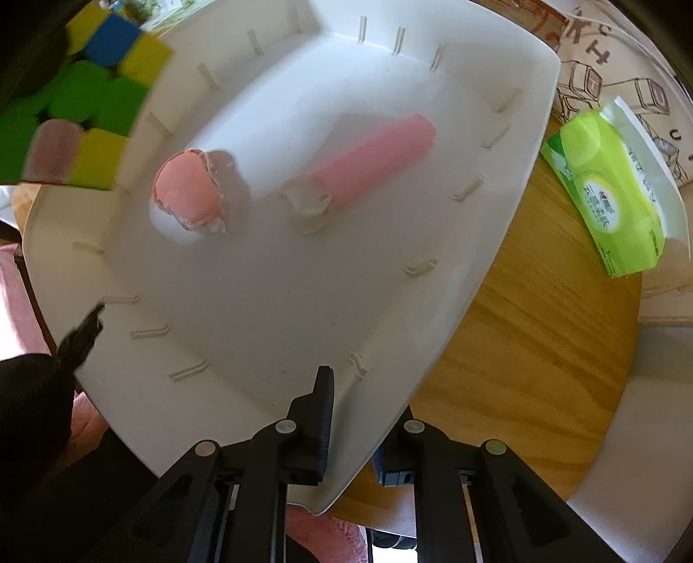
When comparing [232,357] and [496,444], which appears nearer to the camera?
[496,444]

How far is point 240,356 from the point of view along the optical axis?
0.433 ft

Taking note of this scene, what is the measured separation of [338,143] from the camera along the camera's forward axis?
0.138 meters

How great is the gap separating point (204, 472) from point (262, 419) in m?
0.078

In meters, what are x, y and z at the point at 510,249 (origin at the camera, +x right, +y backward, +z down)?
(0.099, -0.143, -0.034)

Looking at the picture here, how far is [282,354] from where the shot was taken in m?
0.132

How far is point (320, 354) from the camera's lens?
13.2 cm

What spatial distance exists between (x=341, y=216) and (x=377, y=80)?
11.6 cm

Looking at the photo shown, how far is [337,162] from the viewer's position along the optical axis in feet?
0.440

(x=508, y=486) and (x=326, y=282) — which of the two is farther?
(x=326, y=282)

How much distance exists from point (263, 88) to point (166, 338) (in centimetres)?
18.3

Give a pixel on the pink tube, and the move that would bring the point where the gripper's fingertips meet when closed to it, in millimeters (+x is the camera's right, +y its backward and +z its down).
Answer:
[381,160], offset (16, -5, -117)

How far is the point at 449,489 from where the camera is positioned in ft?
0.162

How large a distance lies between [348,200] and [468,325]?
0.094 metres

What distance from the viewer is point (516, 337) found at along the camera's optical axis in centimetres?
13.9

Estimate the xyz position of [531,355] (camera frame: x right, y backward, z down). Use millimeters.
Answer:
(114, -139, 32)

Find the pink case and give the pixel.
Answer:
[191, 199]

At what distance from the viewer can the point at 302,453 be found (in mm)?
67

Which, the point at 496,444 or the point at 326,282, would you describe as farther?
the point at 326,282
